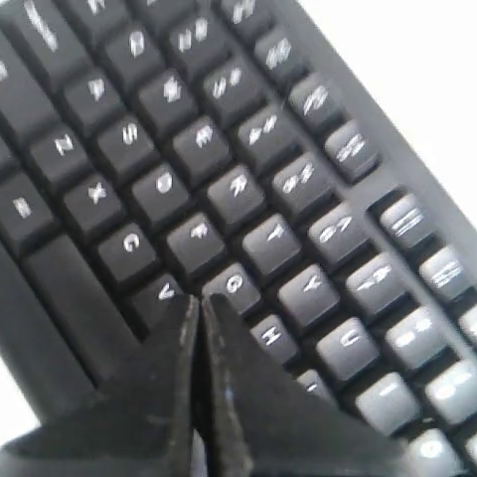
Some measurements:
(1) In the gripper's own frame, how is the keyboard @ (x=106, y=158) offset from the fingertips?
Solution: Left by 2.8 centimeters, up by 3.7 centimeters and forward by 5.1 centimeters.
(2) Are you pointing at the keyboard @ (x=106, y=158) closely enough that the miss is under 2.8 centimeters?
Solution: No.
